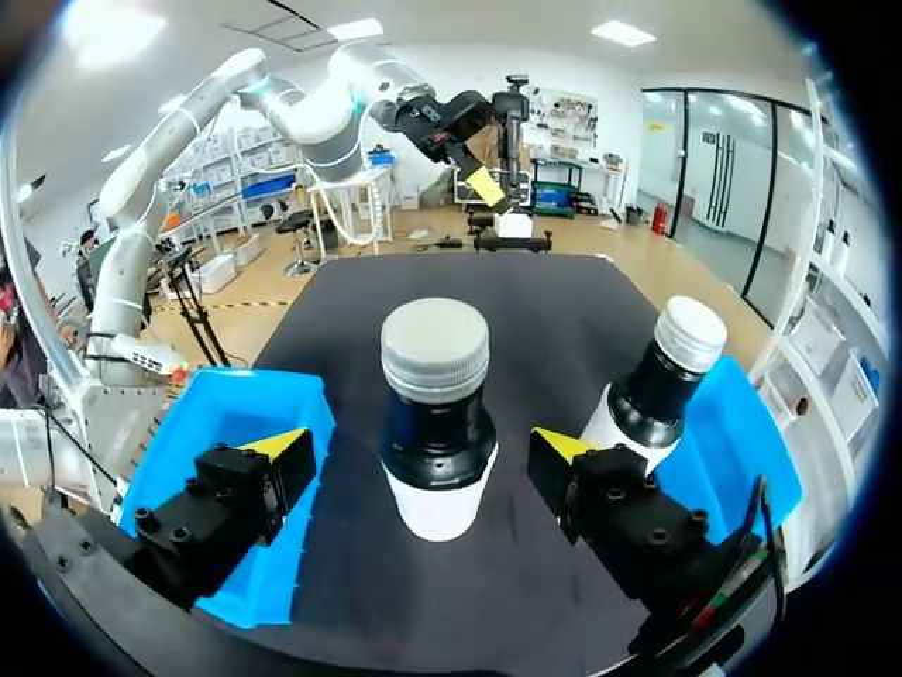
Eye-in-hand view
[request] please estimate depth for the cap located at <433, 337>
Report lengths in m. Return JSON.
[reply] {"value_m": 0.100}
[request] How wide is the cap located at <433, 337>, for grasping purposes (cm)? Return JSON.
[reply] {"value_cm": 3.6}
